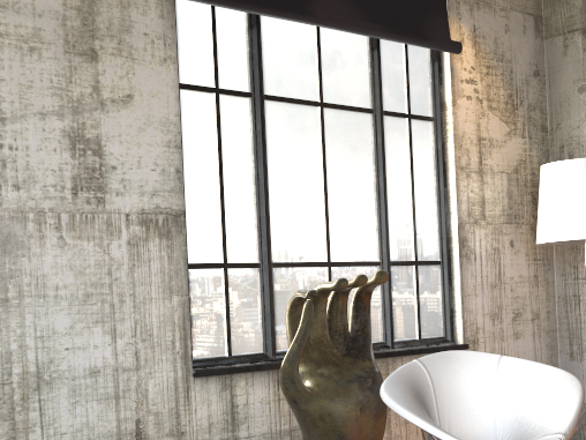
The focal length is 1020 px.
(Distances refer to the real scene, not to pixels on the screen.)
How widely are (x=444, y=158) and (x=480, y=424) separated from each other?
2.66 metres

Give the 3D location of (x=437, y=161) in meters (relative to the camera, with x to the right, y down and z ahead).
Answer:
(1.04, -0.42, 7.56)

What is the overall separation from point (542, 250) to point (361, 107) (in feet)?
7.15

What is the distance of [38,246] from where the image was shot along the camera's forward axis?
507 cm

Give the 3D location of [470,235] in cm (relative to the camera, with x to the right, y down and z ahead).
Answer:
(129, 12, 760)

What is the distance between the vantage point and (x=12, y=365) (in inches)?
193

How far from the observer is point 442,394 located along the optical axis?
5.36 metres

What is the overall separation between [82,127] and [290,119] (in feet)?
5.38

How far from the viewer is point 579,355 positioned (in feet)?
26.8

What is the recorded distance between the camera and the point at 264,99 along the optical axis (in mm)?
6416

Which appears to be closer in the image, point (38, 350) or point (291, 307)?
point (38, 350)

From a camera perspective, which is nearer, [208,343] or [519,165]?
[208,343]

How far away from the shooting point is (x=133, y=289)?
5.45 metres

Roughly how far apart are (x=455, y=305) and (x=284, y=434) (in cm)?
196

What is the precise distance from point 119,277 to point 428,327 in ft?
9.03

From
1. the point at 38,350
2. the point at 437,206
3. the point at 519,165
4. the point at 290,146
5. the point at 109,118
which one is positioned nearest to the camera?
the point at 38,350

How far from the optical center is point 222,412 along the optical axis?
19.0ft

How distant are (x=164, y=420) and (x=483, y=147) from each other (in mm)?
3526

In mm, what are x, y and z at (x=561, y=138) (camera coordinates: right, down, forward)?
(2117, -637, 8361)

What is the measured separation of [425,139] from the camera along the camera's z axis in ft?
24.6

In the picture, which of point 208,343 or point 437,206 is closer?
point 208,343

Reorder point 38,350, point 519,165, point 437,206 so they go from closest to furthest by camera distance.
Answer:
point 38,350 → point 437,206 → point 519,165

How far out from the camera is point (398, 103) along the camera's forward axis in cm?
732
